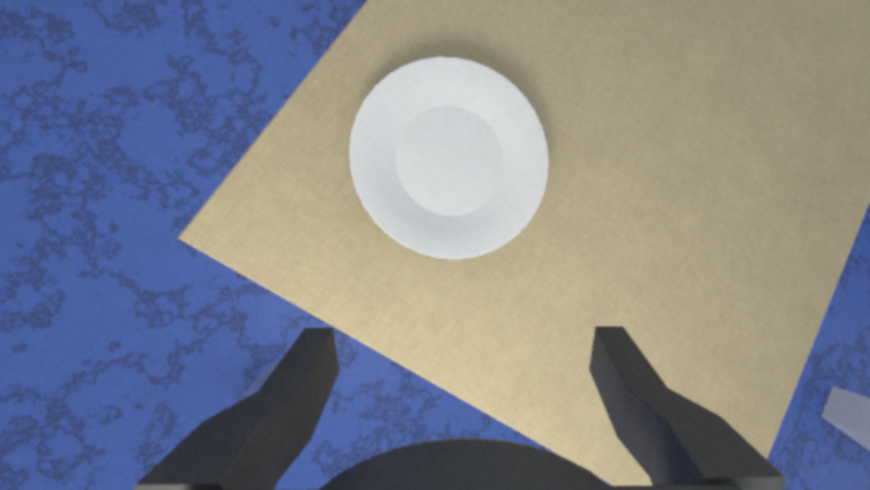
Quick one: gripper-relative move to the plate at (449,158), all three components? left 1.7 centimetres / up 0.3 centimetres / forward 29.0 centimetres
Tell me the sideways distance I'd have to cover to line up with the point at (671,189). right 26.2 centimetres
The point at (407,322): left or right of the hand? left
Would the gripper still be short of the point at (407,322) after advancing 10 centimetres in the direction it points? yep
Tell me whether the jaws would still fall short of the point at (671,189) once pushed 79 centimetres along their axis. nope
my fingertips and the point at (677,340), less than 20 centimetres apart? nope
